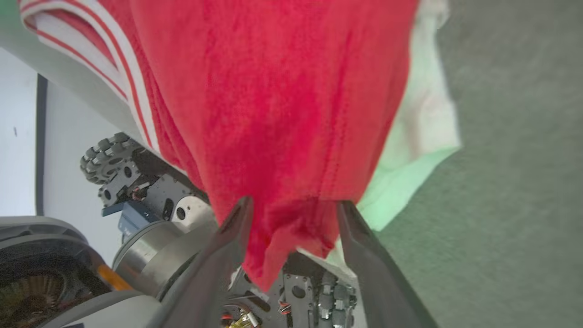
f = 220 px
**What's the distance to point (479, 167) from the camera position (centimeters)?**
9.7

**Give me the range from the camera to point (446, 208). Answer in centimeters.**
10.5

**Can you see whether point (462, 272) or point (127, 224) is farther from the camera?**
point (127, 224)

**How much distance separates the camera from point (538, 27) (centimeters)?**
7.9

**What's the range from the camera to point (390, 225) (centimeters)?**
11.7

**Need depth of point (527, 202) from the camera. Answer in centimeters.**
9.2

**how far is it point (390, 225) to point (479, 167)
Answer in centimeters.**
4.7

